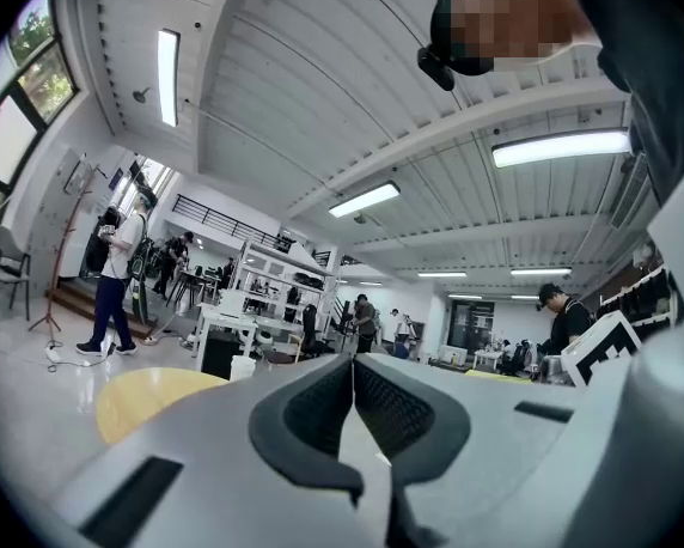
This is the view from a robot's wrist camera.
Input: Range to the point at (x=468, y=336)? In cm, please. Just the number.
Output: 525.8
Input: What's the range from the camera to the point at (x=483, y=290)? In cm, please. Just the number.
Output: 493.2
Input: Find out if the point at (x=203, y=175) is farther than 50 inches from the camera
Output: Yes.
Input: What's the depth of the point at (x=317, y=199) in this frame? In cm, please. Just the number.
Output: 281.4
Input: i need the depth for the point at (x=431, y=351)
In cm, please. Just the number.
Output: 520.1
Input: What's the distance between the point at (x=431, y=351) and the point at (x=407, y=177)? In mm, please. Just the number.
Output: 5287
